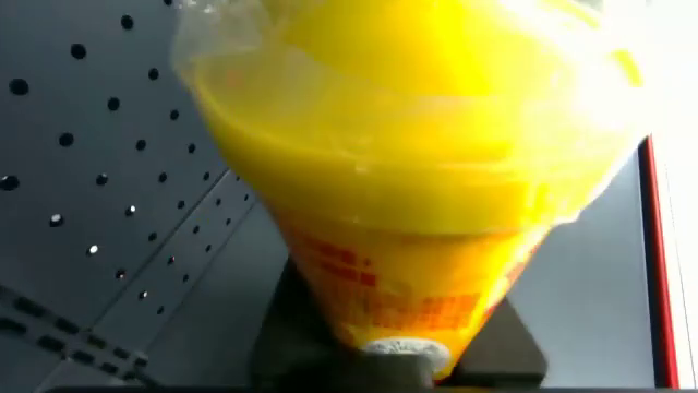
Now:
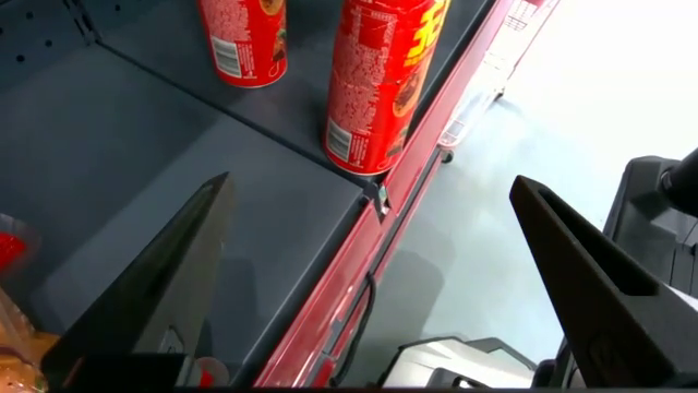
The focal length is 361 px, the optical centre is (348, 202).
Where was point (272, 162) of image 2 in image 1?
out of view
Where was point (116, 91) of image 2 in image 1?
out of view
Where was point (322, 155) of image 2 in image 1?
out of view
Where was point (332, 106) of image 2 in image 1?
out of view
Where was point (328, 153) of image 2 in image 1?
out of view
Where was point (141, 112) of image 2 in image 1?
out of view
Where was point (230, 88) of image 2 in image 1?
out of view
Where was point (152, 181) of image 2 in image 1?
out of view
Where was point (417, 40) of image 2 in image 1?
out of view
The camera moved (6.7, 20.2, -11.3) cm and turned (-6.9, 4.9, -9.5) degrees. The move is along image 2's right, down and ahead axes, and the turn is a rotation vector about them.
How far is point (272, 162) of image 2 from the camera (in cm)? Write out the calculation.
Match in image 1: out of view, so can't triangulate
Depth by eye ≈ 28.7 cm
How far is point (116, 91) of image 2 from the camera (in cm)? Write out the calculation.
Match in image 1: out of view, so can't triangulate
Depth by eye ≈ 30.6 cm
